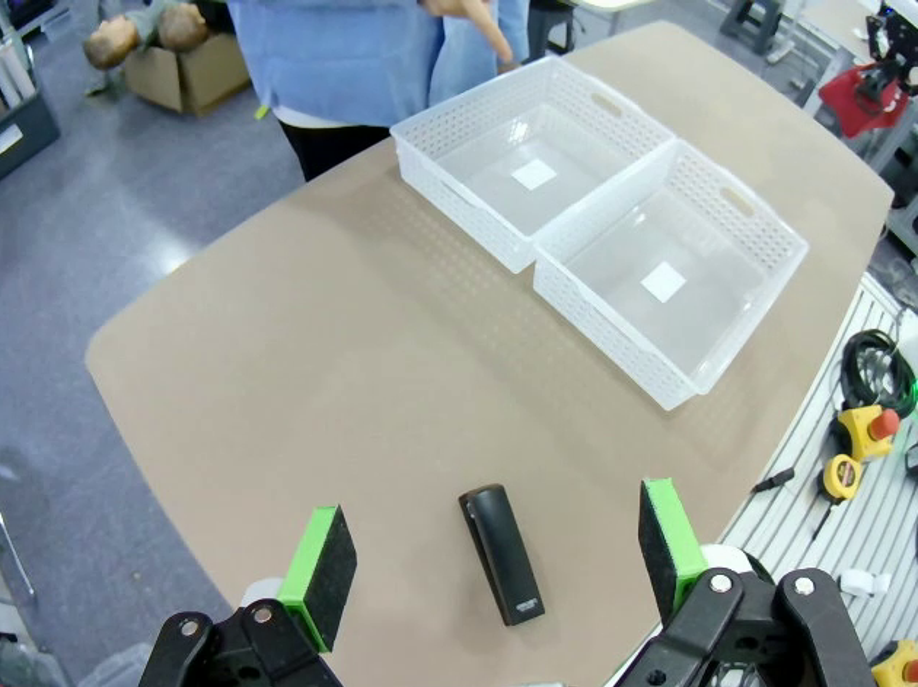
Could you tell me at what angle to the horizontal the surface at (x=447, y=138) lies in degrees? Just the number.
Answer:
81
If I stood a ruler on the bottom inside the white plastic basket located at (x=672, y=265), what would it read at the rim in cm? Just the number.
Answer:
7.2
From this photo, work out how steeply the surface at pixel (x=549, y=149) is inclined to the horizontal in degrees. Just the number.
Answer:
0
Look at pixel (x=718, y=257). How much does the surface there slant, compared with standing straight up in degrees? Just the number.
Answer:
89
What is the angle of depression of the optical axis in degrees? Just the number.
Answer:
62
